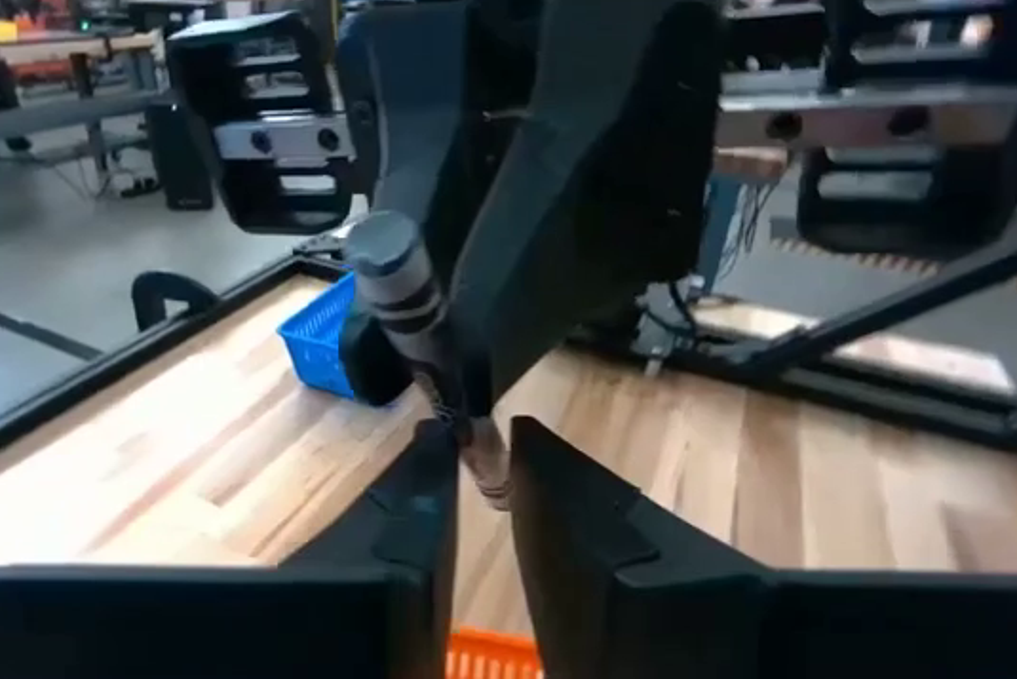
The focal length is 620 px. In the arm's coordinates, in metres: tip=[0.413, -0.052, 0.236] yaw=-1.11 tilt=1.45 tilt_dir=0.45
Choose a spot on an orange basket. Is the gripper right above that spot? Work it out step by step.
Orange basket: pixel (487, 651)
Where the gripper would land: (490, 449)
Error right in the picture ~ 0.024 m
Error up in the picture ~ 0.096 m (measured parallel to the ground, though from here the point appears below the landing spot)
Picture right, in the arm's axes = (cos(yaw), sin(yaw)) = (cos(-1.11), sin(-1.11)) = (0.445, -0.896)
Picture up, in the arm's axes = (-sin(yaw), cos(yaw)) = (0.896, 0.445)
Move = error right * picture right + error up * picture up = 0.024 * (0.445, -0.896) + 0.096 * (0.896, 0.445) = (0.097, 0.021) m
Target = tip + move = (0.413, -0.052) + (0.097, 0.021) = (0.510, -0.031) m
Distance to move = sqrt(0.097**2 + 0.021**2) = 0.099 m
Lined up (within 0.02 m)? 0.099 >= 0.02, so no
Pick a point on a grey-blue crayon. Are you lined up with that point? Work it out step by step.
Grey-blue crayon: pixel (398, 286)
Where the gripper would land: (490, 449)
Error right in the picture ~ -0.017 m
Error up in the picture ~ -0.023 m (measured parallel to the ground, though from here the point appears above the landing spot)
Picture right, in the arm's axes = (cos(yaw), sin(yaw)) = (cos(-1.11), sin(-1.11)) = (0.445, -0.896)
Picture up, in the arm's axes = (-sin(yaw), cos(yaw)) = (0.896, 0.445)
Move = error right * picture right + error up * picture up = -0.017 * (0.445, -0.896) + (-0.023) * (0.896, 0.445) = (-0.028, 0.005) m
Target = tip + move = (0.413, -0.052) + (-0.028, 0.005) = (0.385, -0.047) m
Distance to move = sqrt((-0.028)**2 + 0.005**2) = 0.028 m
Lined up (within 0.02 m)? 0.028 >= 0.02, so no
